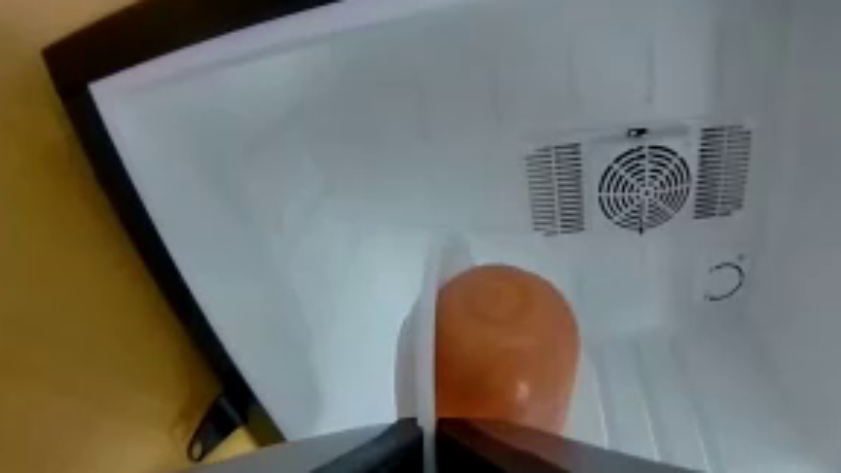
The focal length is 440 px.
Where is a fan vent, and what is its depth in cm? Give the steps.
Pixel: (638, 179)
Edge pixels: (612, 219), (678, 153)
Apparent size = √((678 - 612)² + (219 - 153)²) = 93 px
Actual size ≈ 8.0 cm
Distance = focal length × actual size / apparent size = 440 × 8.0 / 93 = 37.8 cm
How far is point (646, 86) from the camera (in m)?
0.313
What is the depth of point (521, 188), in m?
0.372
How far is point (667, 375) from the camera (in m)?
0.373
